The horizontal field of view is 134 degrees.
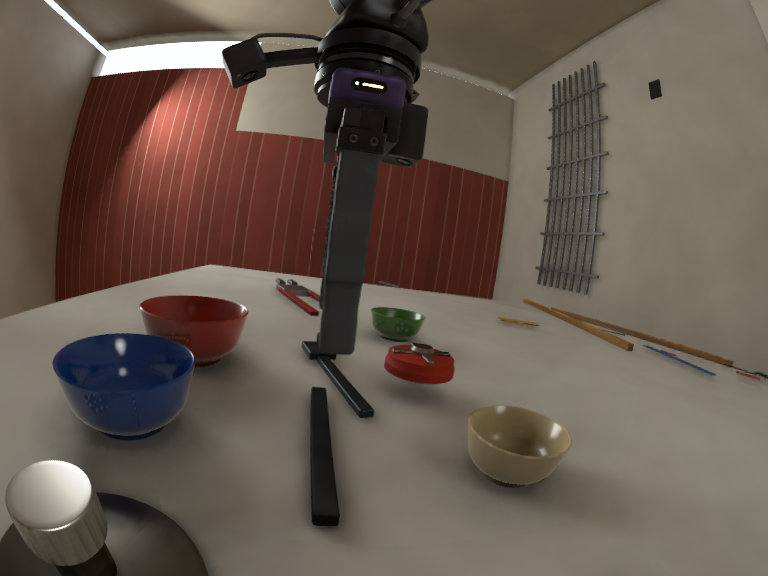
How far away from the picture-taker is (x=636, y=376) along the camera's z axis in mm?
452

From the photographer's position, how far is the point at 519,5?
126.2cm

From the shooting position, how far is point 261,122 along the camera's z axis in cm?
194.0

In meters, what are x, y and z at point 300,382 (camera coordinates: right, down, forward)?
(-0.084, 0.095, 0.312)

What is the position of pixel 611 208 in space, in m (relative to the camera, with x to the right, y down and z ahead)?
(1.142, -0.399, 1.339)

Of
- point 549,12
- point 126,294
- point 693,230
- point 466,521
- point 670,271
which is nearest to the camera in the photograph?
point 466,521

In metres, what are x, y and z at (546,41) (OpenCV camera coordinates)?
(1.052, -1.596, 1.516)

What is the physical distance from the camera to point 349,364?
38.8 centimetres

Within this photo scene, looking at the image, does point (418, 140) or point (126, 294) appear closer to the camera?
point (418, 140)

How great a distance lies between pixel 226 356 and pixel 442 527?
29.2cm

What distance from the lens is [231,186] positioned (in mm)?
1964

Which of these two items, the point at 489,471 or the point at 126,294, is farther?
the point at 126,294

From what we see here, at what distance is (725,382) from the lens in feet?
1.35

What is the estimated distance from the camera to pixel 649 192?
3.597ft

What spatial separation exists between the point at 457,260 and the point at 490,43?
1.60 m

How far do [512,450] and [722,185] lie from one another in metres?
1.38

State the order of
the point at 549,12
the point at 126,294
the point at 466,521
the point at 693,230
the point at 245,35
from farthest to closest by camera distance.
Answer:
the point at 245,35 → the point at 549,12 → the point at 693,230 → the point at 126,294 → the point at 466,521

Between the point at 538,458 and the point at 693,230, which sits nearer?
the point at 538,458

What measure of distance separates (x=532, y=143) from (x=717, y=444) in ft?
7.58

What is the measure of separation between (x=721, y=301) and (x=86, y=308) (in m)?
1.73

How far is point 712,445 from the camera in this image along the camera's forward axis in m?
0.20

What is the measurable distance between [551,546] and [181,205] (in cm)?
242.3

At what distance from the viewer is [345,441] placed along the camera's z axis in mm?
222
